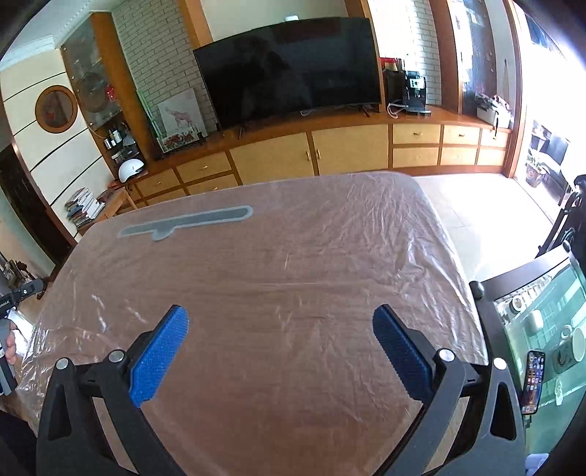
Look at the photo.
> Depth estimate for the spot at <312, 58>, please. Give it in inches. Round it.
Estimated at 43 in.
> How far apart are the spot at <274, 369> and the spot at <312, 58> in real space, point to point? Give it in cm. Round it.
About 165 cm, straight-line.
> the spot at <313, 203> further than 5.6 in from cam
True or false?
true
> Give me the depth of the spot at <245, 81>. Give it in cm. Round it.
Roughly 122 cm.
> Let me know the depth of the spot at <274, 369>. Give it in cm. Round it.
Roughly 14 cm.
